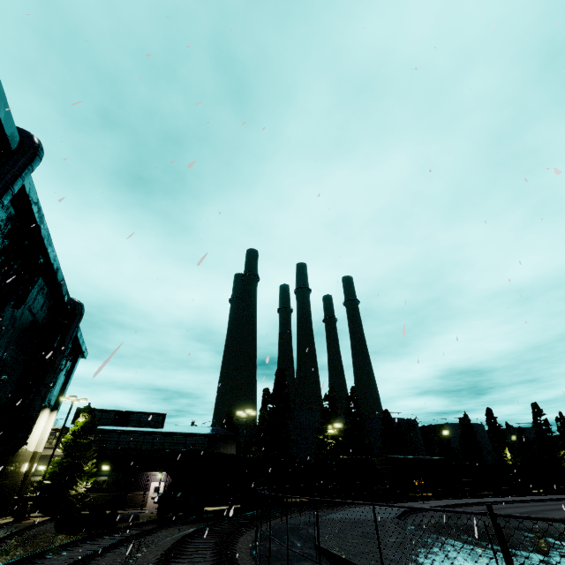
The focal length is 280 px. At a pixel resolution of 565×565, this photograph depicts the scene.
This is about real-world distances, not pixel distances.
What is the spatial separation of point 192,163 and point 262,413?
5414 centimetres

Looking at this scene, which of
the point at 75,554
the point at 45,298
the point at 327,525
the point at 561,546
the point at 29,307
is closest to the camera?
the point at 75,554

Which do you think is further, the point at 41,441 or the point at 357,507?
the point at 357,507

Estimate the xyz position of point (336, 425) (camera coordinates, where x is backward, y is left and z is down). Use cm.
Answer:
(-4628, -889, 2350)

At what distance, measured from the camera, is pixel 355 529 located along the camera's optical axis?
16188 mm

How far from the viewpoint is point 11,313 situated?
1719cm

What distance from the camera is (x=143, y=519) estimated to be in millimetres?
23062

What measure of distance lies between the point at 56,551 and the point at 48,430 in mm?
24458

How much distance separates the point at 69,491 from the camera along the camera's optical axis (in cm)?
2673

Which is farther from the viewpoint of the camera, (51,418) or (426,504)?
(426,504)

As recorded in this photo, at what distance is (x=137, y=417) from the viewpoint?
38406mm

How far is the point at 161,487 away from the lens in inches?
1366

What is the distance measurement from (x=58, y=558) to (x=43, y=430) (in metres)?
24.9

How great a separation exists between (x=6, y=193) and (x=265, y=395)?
50745 mm

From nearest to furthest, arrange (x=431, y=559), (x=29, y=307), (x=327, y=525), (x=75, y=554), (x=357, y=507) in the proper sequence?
(x=431, y=559) → (x=75, y=554) → (x=327, y=525) → (x=29, y=307) → (x=357, y=507)

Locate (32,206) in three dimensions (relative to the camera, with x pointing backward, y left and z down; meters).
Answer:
(-15.71, 13.92, -4.25)

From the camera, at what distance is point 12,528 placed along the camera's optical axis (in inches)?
724

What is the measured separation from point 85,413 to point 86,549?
23283 mm

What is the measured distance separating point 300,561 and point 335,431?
4044 centimetres

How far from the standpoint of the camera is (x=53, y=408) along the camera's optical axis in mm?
30281

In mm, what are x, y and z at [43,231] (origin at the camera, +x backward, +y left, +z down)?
(-17594, 14872, -3161)

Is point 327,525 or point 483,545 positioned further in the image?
point 327,525

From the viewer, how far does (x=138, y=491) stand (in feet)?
110
